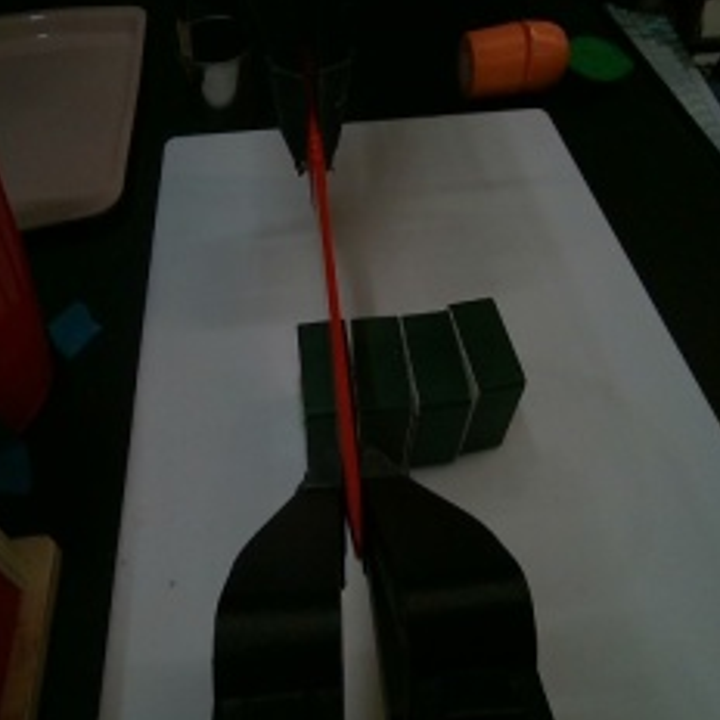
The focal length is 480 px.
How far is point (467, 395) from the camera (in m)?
0.187
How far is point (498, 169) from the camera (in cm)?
32.7
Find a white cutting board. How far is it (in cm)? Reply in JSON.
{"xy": [609, 485], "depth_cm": 21.1}
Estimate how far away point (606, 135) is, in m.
0.358
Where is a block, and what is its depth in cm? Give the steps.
Pixel: (495, 367)
Edges: (469, 376), (522, 371)
Span in the image = sqrt((522 - 469)^2 + (376 - 371)^2) = 53 px
Actual span: about 2.2 cm
Depth = focal length * actual span / span in the image = 480 * 2.2 / 53 = 19.9 cm
